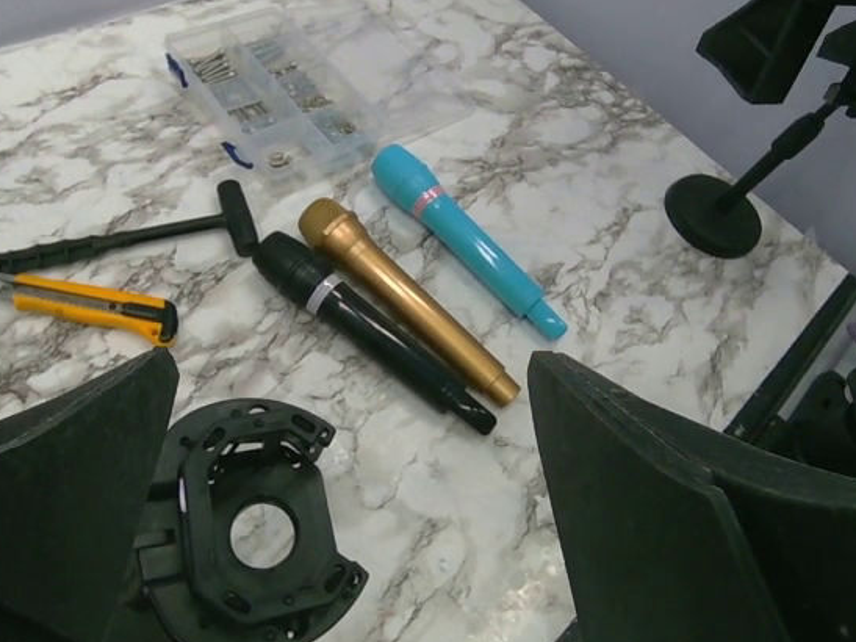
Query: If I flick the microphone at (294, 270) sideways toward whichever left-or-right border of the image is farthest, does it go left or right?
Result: right
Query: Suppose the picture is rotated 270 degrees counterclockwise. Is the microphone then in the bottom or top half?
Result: top
